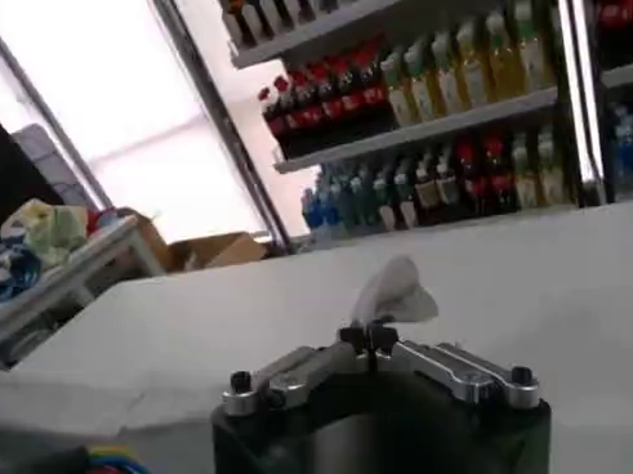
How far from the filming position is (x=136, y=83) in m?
2.392

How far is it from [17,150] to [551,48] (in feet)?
5.317

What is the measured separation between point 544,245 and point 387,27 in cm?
122.8

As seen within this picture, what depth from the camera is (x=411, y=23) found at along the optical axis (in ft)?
4.544

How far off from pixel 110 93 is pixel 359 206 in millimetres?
1824

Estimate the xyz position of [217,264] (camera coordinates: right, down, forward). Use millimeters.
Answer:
(-507, 144, 2270)

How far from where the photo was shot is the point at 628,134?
997 millimetres

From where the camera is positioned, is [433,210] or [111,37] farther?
[111,37]

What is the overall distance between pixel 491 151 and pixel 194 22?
155.0cm

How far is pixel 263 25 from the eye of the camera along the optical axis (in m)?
1.313

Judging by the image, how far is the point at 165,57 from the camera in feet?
7.280

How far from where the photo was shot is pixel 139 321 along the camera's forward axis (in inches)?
26.49

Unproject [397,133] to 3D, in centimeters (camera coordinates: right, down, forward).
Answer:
(23.9, -30.2, 123.5)

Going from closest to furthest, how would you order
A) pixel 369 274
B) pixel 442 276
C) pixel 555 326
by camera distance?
pixel 555 326 → pixel 442 276 → pixel 369 274

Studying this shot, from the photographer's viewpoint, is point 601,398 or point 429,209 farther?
point 429,209

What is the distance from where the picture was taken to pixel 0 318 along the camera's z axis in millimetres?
1074

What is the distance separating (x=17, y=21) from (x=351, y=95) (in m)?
2.274

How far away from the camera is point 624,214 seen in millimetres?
398

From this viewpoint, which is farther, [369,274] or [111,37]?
[111,37]

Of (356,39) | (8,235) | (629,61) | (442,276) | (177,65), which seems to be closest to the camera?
(442,276)

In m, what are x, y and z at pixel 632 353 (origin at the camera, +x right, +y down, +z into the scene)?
(0.218, 0.081, 0.272)

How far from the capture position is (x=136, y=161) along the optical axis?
2.730 metres

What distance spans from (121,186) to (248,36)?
1.905 metres
